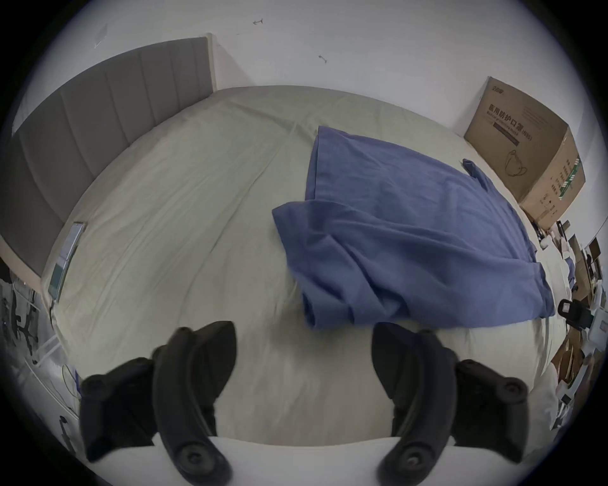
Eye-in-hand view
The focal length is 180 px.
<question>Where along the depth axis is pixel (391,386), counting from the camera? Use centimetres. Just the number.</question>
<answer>6.3</answer>
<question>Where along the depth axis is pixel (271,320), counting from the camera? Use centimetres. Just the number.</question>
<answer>13.7</answer>
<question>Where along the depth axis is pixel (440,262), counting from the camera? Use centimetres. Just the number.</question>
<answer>16.6</answer>
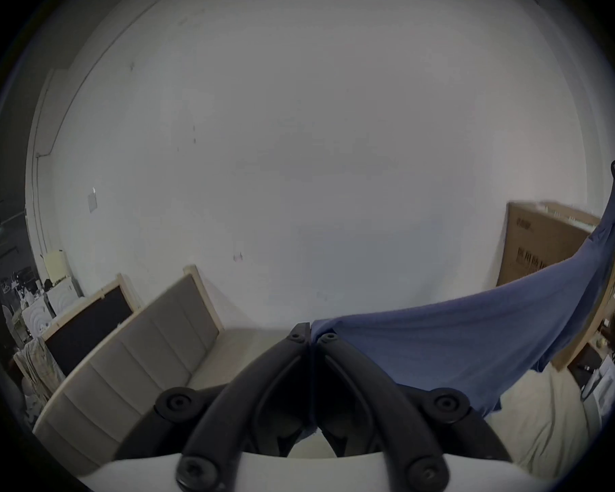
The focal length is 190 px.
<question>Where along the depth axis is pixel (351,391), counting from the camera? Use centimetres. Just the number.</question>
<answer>6.4</answer>
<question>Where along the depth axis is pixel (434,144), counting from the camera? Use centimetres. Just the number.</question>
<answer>54.2</answer>
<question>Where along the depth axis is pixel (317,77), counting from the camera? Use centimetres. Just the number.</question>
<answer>52.7</answer>
